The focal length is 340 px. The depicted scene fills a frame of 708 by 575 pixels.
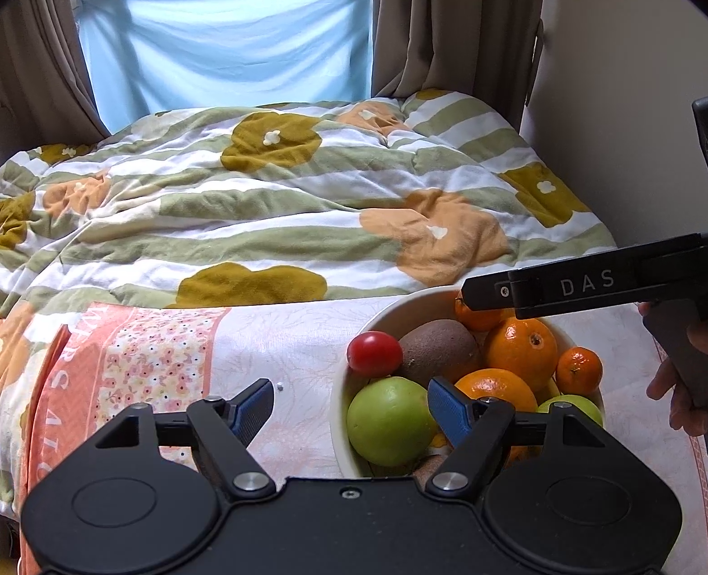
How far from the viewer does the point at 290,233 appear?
1.883ft

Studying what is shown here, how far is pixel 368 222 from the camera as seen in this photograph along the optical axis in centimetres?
59.1

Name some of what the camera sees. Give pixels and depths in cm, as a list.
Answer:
- fruit bowl (401, 311): 23.7 cm
- cloth-covered table (275, 329): 26.6 cm

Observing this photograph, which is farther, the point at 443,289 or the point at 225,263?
the point at 225,263

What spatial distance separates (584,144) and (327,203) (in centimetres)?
86.3

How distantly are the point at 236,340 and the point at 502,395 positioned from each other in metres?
0.197

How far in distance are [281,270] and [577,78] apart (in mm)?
1094

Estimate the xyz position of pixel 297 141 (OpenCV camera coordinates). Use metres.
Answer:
(-0.129, -0.342, 0.730)

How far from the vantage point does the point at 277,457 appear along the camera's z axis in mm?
196

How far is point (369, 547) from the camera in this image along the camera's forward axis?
0.043m

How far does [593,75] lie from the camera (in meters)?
0.684

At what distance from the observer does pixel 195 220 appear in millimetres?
618

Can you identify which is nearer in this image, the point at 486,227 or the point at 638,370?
the point at 638,370

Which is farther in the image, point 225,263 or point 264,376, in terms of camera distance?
point 225,263

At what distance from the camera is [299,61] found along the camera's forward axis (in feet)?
3.506

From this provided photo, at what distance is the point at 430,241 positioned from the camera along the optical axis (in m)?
0.579

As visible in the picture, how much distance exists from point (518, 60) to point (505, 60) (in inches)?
1.95

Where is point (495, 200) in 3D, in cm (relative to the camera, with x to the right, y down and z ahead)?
(29.5, -18.5, 64.6)
